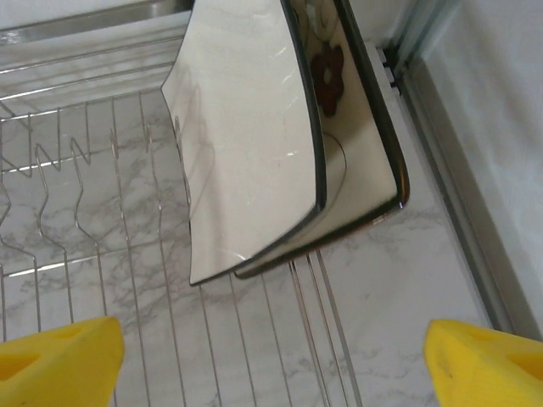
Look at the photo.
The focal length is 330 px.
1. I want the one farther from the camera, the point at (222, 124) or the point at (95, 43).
point at (95, 43)
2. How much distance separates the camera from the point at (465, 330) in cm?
8.0
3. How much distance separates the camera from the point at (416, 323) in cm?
32.6
